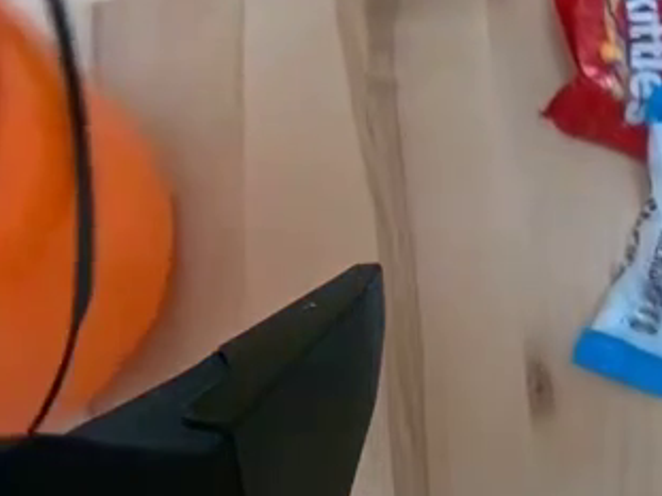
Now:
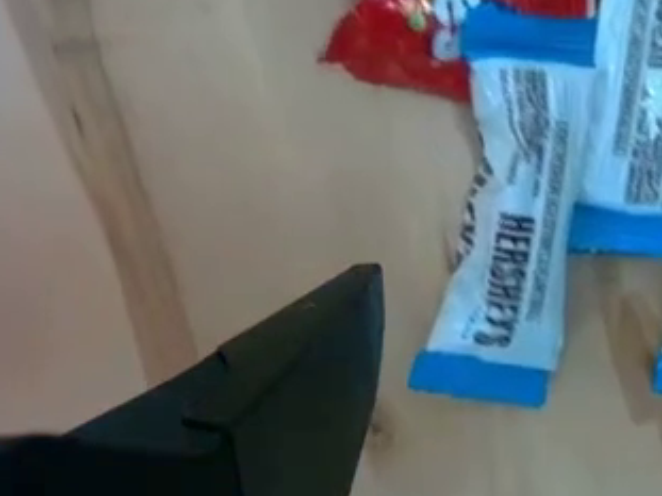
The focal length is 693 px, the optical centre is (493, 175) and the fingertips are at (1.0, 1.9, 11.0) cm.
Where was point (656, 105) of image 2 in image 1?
out of view
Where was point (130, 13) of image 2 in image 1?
[418, 69]
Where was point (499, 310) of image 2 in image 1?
[651, 303]
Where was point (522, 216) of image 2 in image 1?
out of view
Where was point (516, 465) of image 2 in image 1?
[645, 442]
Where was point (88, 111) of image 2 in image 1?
[379, 128]
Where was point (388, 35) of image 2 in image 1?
[593, 102]
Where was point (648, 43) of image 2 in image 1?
out of view
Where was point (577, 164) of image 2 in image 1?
out of view
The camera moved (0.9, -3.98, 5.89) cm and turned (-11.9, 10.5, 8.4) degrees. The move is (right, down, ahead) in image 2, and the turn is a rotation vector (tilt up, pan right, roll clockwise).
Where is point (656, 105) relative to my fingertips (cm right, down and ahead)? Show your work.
Same point in image 1: out of view, so can't triangulate
Depth by eye ~ 16.6 cm
Right of the camera = (x - centre x) * depth / focal length = (656 - 493) * 16.6 / 693 = 3.9 cm
Down from the camera = (y - centre y) * depth / focal length = (105 - 175) * 16.6 / 693 = -1.7 cm
From the fingertips = (right, down, depth) - fingertips = (3.9, -1.7, 16.6) - (1.0, 1.9, 11.0) = (2.9, -3.6, 5.6) cm
If I closed now, would that point be between the fingertips? no
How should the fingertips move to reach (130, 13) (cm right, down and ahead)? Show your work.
Same point in image 1: (418, 69)
Lens distortion: small
With the camera's turn undone = (418, 69) rotated by (11.9, -10.5, -8.4) degrees = (250, -70)
Disparity in x = 250 - 130 = 120 px
Pixels from centre = 250 - 493 = -243 px
Depth = (focal length * move right - pixels from centre * move ahead) / disparity = (693 * 0.9 - (-243) * 5.89) / 120 = (623.7 - (-1431.27)) / 120 = 2054.97 / 120 = 17.1 cm
Right of the camera = (x - centre x) * depth / focal length = (130 - 493) * 17.1 / 693 = -9.0 cm
Down from the camera = (y - centre y) * depth / focal length = (13 - 175) * 17.1 / 693 = -4.0 cm
From the fingertips = (right, down, depth) - fingertips = (-9.0, -4.0, 17.1) - (1.0, 1.9, 11.0) = (-10.0, -5.9, 6.1) cm
If I closed now, would that point be between the fingertips? no
